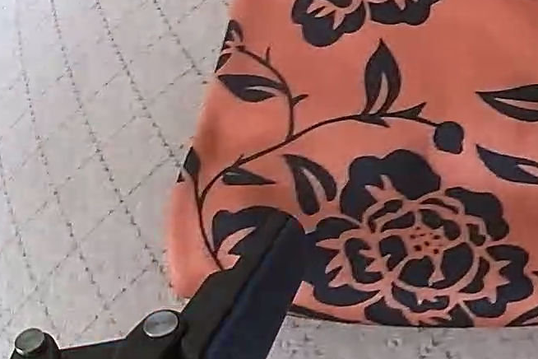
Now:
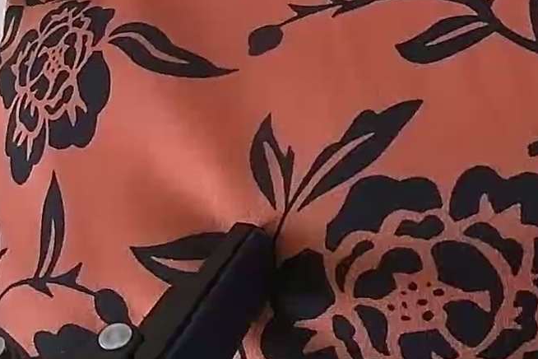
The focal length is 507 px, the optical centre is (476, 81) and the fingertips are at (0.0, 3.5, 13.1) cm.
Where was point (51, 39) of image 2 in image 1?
out of view
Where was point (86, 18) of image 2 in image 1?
out of view
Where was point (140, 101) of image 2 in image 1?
[476, 1]
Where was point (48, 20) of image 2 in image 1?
out of view
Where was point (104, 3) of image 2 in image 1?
out of view
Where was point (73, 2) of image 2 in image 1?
out of view
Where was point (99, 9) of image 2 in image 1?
out of view
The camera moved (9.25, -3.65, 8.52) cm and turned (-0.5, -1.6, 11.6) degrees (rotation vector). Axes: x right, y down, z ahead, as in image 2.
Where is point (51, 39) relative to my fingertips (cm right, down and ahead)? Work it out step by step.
Same point in image 1: out of view, so can't triangulate
Depth: about 13.6 cm
Right of the camera: about -15.6 cm
Down from the camera: about -1.5 cm
From the fingertips = (right, down, depth) - fingertips = (-15.6, -1.5, 13.6) - (0.0, 3.5, 13.1) = (-15.6, -5.0, 0.5) cm
Would closing now pinch that exact spot? no
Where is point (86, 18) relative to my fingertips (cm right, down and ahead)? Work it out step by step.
Same point in image 1: out of view, so can't triangulate
Depth: about 13.8 cm
Right of the camera: about -13.7 cm
Down from the camera: about -2.2 cm
From the fingertips = (right, down, depth) - fingertips = (-13.7, -2.2, 13.8) - (0.0, 3.5, 13.1) = (-13.7, -5.7, 0.7) cm
Would closing now pinch that exact spot? no
